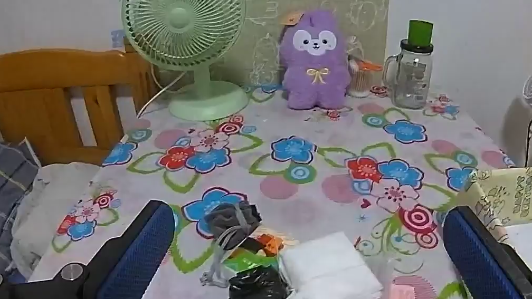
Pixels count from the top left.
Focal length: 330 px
camera to the purple plush toy distance pls
(Unit: mm) Format: JSON -> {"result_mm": 664}
How much is the width of the purple plush toy? (Unit: mm) Format: JSON -> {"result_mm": 137}
So how far away from us is the green desk fan in this picture? (Unit: mm) Format: JSON -> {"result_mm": 481}
